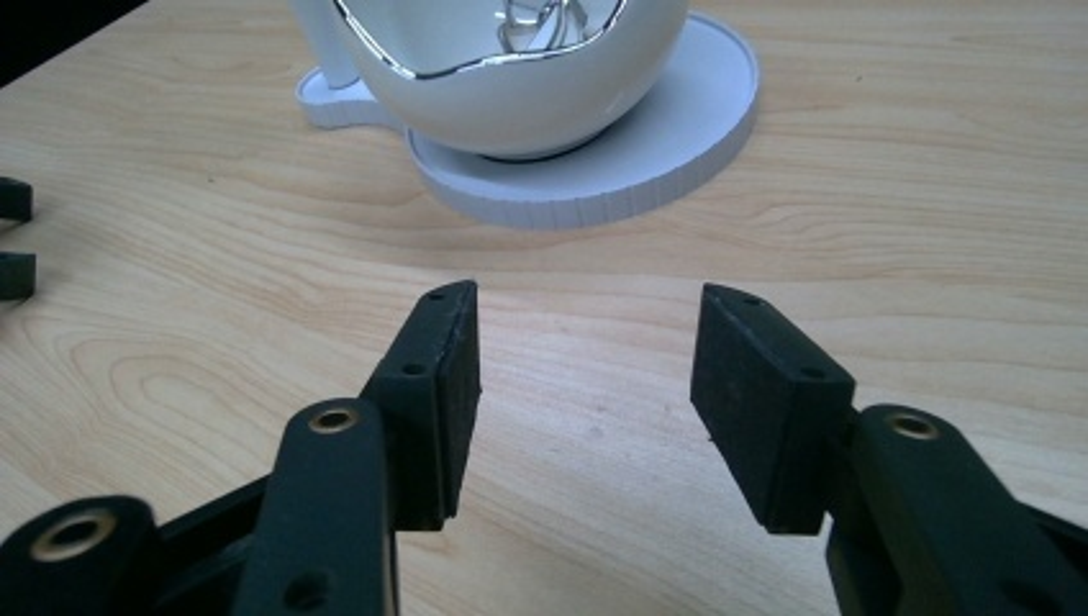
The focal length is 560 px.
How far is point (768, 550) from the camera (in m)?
0.14
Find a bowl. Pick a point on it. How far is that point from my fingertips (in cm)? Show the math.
Where the fingertips would meet: pixel (586, 350), depth ≈ 11.2 cm
Bowl: pixel (509, 75), depth ≈ 18.1 cm
Ahead = object depth − fingertip depth = 18.1 − 11.2 = 6.9 cm
Right of the fingertips ≈ -2.0 cm
Down from the fingertips ≈ -8.4 cm
Total distance = √(ahead² + right² + down²) = √(6.9² + (-2.0)² + (-8.4)²) = 11.1 cm
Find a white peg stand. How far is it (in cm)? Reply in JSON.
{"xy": [678, 137], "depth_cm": 22.8}
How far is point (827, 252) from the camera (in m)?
0.20
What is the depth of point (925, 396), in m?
0.16
